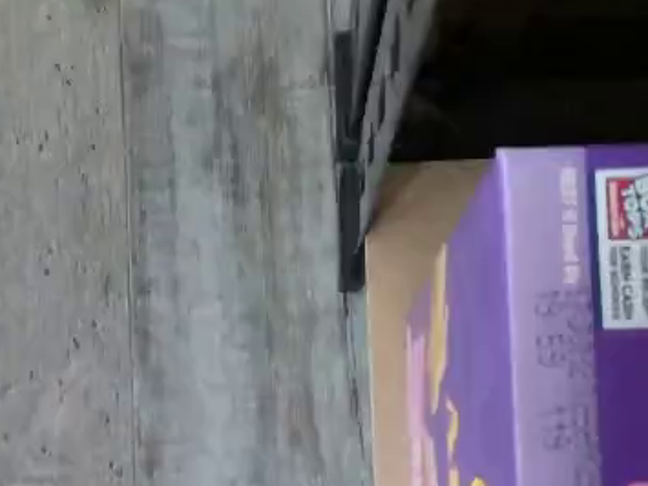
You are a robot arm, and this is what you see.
distance from the point at (605, 468) to the point at (342, 183) in metres? Answer in JSON.
=> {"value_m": 0.291}
distance from the point at (172, 72) to the point at (502, 39) in metres? Answer in JSON.
=> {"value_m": 0.196}
distance from the point at (585, 156) to the point at (597, 318) in metres? Answer in JSON.
=> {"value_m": 0.026}
What is the distance between the camera and the point at (502, 39) in metres? Answer in JSON.
=> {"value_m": 0.303}
What's the depth of the point at (597, 318) in this frame in metres? Answer in JSON.
=> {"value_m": 0.168}
In this picture, how far from the camera is the point at (424, 152) in metres? Answer in JSON.
=> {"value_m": 0.376}
From the camera, how far is the point at (342, 183) in metres? Answer in JSON.
=> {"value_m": 0.446}
